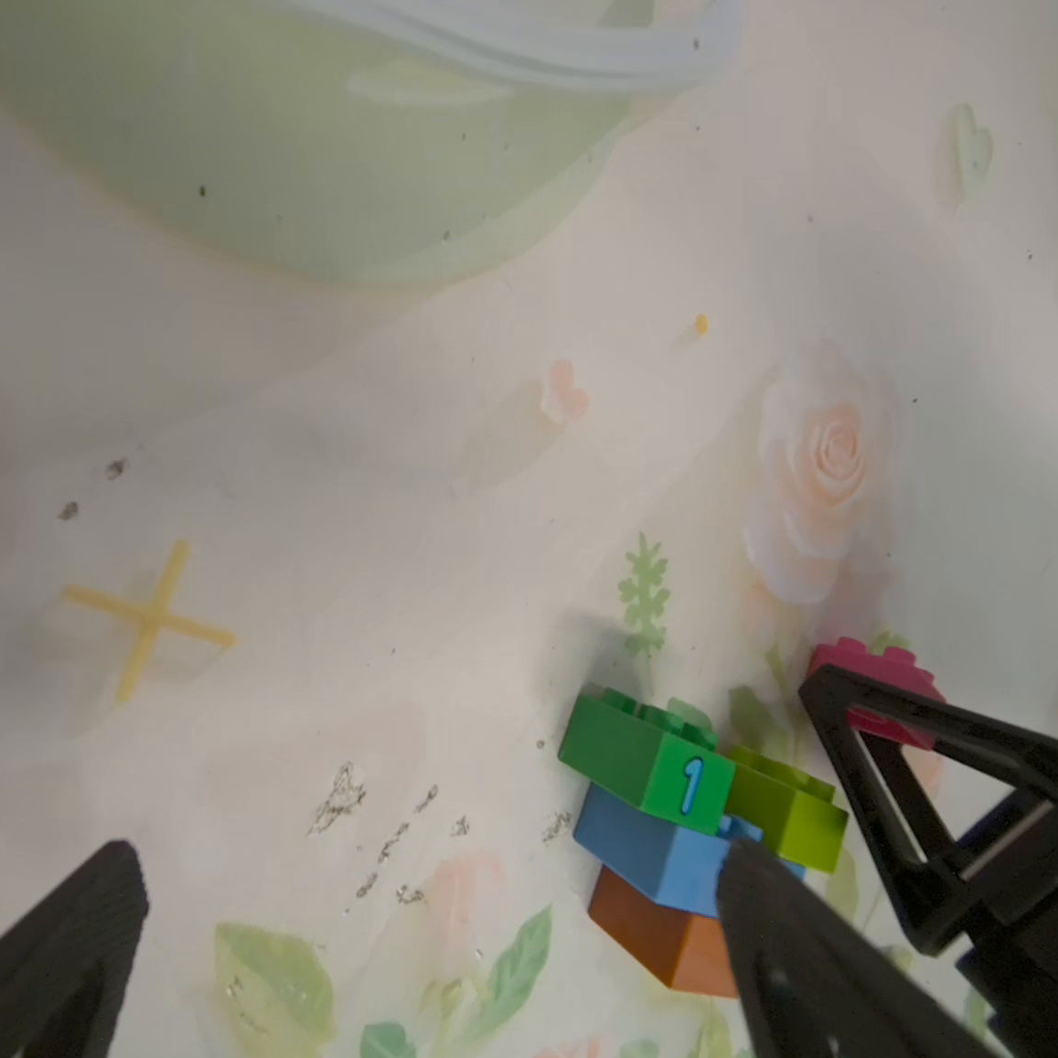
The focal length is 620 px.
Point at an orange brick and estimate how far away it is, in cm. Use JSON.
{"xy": [651, 934], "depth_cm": 17.3}
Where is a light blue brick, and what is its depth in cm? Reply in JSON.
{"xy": [651, 853], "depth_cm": 16.5}
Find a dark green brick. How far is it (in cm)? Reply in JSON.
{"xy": [622, 758], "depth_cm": 16.4}
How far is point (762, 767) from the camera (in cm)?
20.1
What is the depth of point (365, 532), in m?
0.148
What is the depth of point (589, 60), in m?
0.173
